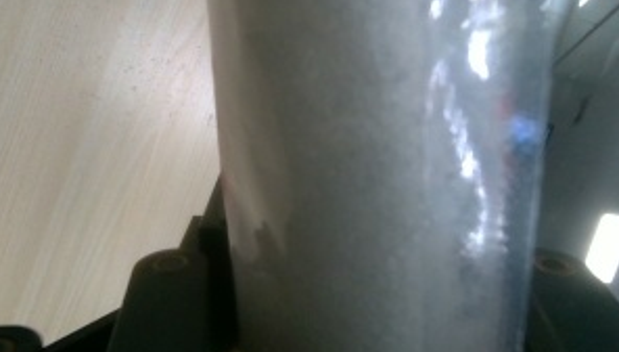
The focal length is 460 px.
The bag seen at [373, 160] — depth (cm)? 5.8
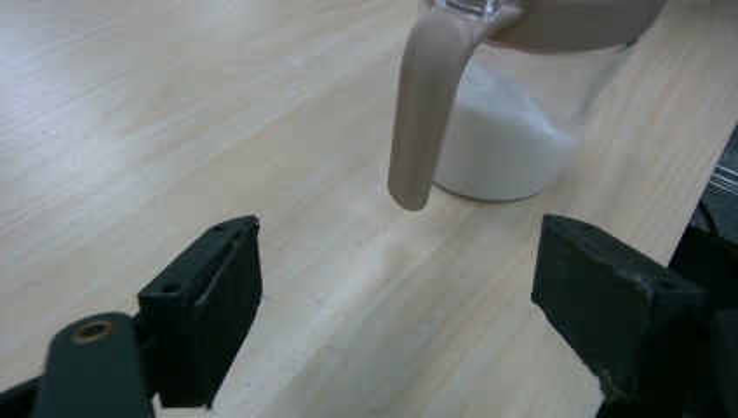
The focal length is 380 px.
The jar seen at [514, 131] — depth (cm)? 14.3
